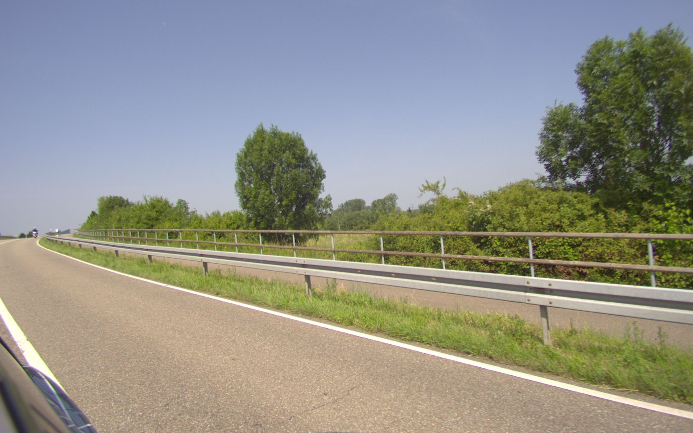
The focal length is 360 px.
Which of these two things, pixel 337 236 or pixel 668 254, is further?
pixel 337 236

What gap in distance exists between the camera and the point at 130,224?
95.4 ft

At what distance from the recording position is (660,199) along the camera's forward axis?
7673 millimetres

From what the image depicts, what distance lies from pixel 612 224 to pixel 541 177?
87.1 inches

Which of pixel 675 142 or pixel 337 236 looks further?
pixel 337 236

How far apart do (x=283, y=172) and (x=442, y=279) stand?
35.0 feet

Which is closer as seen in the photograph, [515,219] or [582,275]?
[582,275]

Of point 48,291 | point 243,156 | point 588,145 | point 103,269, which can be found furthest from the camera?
point 243,156

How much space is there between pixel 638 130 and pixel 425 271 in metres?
5.62

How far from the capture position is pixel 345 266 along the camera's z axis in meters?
12.4

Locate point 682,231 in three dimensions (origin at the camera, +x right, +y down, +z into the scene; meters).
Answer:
(6.42, 0.30, 6.77)

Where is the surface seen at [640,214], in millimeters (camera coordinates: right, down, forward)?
(6384, -8, 7693)

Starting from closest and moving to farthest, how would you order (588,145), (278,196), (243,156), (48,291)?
(588,145) < (48,291) < (278,196) < (243,156)

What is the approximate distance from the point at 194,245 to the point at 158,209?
1002cm

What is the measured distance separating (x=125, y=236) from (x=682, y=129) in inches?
1329

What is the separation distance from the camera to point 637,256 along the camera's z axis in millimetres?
7344

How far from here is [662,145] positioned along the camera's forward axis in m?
8.41

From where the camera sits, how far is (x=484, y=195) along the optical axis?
1066 cm

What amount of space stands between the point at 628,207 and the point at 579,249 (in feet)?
4.21

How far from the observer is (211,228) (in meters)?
21.0

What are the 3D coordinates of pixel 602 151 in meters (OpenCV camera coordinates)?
(5.67, -1.34, 7.79)

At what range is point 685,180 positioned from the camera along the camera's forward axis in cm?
737

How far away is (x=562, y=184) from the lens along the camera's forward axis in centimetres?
953
